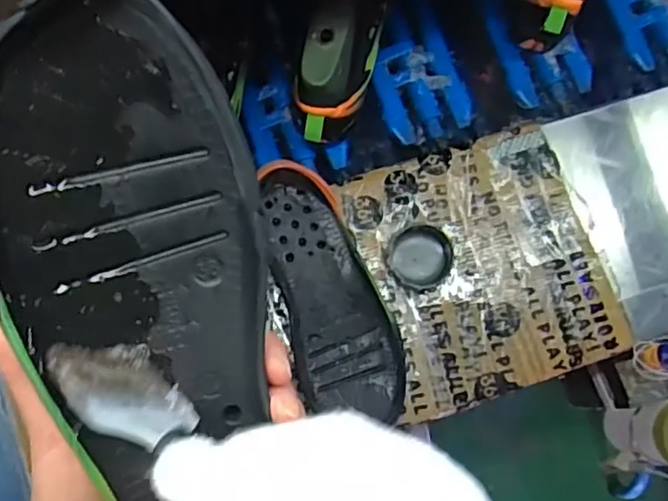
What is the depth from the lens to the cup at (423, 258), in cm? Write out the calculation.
Edges: (385, 258), (452, 258)
True size across the line of sight ≈ 6.4 cm
Size in the image = 452 - 385 = 67 px
Focal length ≈ 630 px
Distance from the camera = focal length · true size / size in the image = 630 · 6.4 / 67 = 60.2 cm
